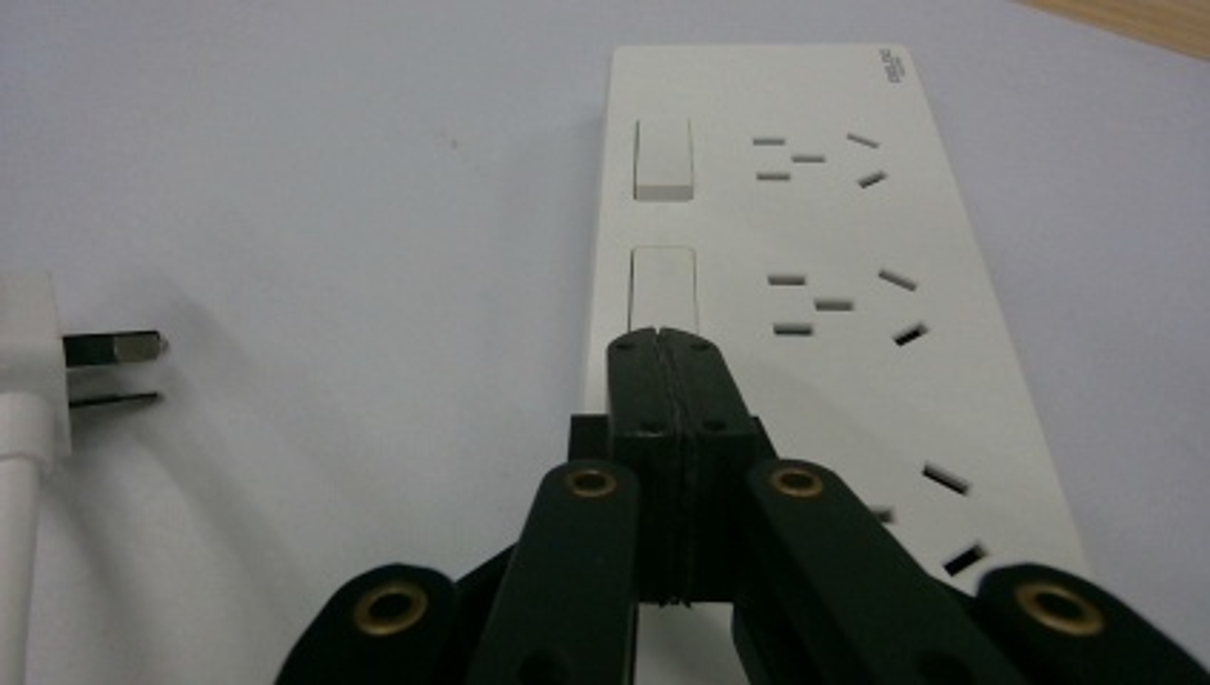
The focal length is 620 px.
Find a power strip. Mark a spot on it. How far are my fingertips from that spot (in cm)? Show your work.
Where the fingertips would meet: at (653, 378), depth ≈ 11.2 cm
Power strip: at (789, 246), depth ≈ 13.6 cm
Forward = object depth − fingertip depth = 13.6 − 11.2 = 2.4 cm
Right of the fingertips ≈ 3.2 cm
Down from the fingertips ≈ -2.7 cm
Total distance = √(forward² + right² + down²) = √(2.4² + 3.2² + (-2.7)²) = 4.8 cm
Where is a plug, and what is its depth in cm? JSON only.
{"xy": [38, 355], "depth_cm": 12.2}
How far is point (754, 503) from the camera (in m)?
0.068
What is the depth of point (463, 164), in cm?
19.1
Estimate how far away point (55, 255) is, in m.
0.179
